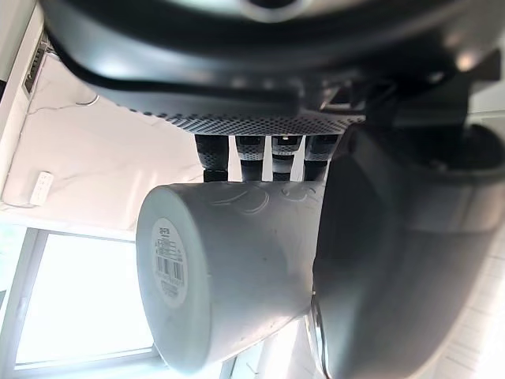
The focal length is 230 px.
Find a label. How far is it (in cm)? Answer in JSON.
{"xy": [167, 248], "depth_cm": 8.2}
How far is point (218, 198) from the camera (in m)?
0.079
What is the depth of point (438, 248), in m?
0.045
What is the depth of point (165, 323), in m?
0.085
